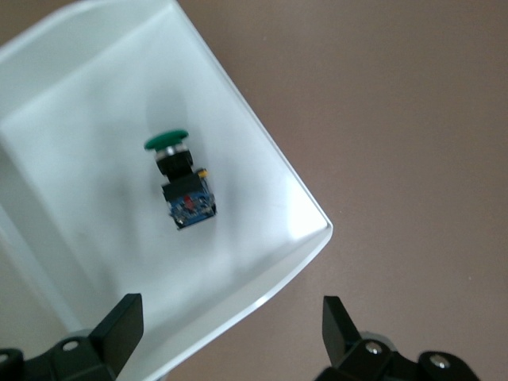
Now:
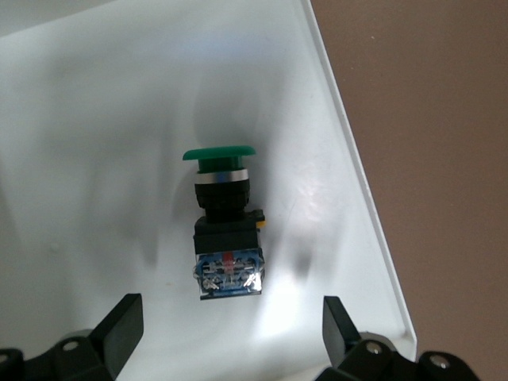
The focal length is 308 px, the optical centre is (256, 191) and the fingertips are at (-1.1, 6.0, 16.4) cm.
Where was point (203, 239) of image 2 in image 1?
[168, 192]
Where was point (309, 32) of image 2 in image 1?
[203, 49]
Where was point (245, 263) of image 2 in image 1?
[199, 199]
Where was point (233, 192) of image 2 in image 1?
[179, 158]
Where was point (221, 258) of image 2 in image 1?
[182, 200]
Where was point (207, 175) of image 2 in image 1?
[161, 153]
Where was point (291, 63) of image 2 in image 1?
[198, 72]
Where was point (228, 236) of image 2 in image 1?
[183, 185]
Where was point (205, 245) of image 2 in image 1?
[170, 195]
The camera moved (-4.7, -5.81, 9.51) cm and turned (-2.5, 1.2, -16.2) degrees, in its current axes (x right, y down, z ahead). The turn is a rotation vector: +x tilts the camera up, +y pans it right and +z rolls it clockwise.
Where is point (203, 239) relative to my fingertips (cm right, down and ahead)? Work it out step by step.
Same point in image 1: (168, 192)
Lens distortion: small
Corrected for the turn = (168, 192) rotated by (2.5, -1.2, 16.2) degrees = (166, 153)
Parallax in y = 153 − 239 = -86 px
Pixels from centre = 153 − 191 = -38 px
Depth = (focal length × move down − pixels from centre × move ahead) ÷ parallax = (308 × (-5.81) − (-38) × 9.51) ÷ (-86) = (-1789.48 − (-361.38)) ÷ (-86) = -1428.1 ÷ (-86) = 16.6 cm
Right of the camera = (x − centre x) × depth ÷ focal length = (203 − 256) × 16.6 ÷ 308 = -2.9 cm
Down from the camera = (y − centre y) × depth ÷ focal length = (239 − 191) × 16.6 ÷ 308 = 2.6 cm
Offset = (right, down, depth) − fingertips = (-2.9, 2.6, 16.6) − (-1.1, 6.0, 16.4) = (-1.8, -3.4, 0.2) cm
Between the fingers? no
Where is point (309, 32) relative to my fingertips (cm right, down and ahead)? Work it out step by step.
Same point in image 1: (203, 49)
Lens distortion: small
Corrected for the turn = (203, 49) rotated by (2.5, -1.2, 16.2) degrees = (240, 22)
Parallax in x = 240 − 309 = -69 px
Pixels from centre = 240 − 256 = -16 px
Depth = (focal length × move right − pixels from centre × move ahead) ÷ parallax = (308 × (-4.7) − (-16) × 9.51) ÷ (-69) = (-1447.6 − (-152.16)) ÷ (-69) = -1295.44 ÷ (-69) = 18.8 cm
Right of the camera = (x − centre x) × depth ÷ focal length = (309 − 256) × 18.8 ÷ 308 = 3.2 cm
Down from the camera = (y − centre y) × depth ÷ focal length = (32 − 191) × 18.8 ÷ 308 = -9.7 cm
Offset = (right, down, depth) − fingertips = (3.2, -9.7, 18.8) − (-1.1, 6.0, 16.4) = (4.3, -15.7, 2.4) cm
Between the fingers? no
